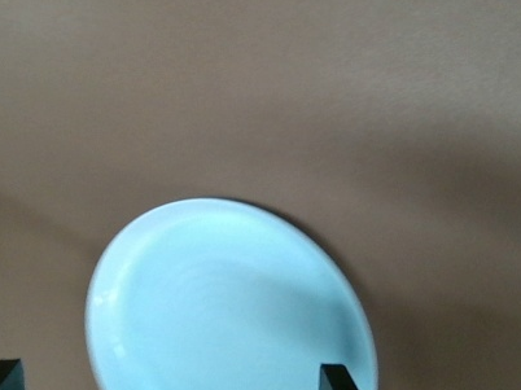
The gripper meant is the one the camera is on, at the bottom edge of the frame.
end effector to the plate seen at (232, 340) axial - 0.137 m.
left/right shift for the plate seen at (232, 340) - 0.026 m right.
